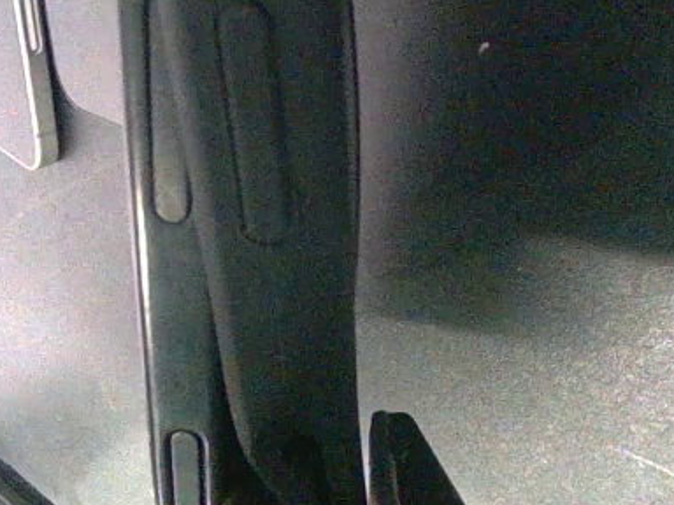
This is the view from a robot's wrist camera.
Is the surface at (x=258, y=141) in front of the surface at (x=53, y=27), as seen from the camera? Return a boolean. true
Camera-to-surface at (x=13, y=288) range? The camera is 11.7 in from the surface at (x=13, y=288).
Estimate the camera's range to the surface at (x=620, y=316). Its depth is about 4.5 in.
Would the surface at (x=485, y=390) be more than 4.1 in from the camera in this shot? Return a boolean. true
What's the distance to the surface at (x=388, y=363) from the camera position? The camera is 6.1 in from the surface at (x=388, y=363).
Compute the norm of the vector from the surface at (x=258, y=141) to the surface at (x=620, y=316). I'd say 3.4 in.
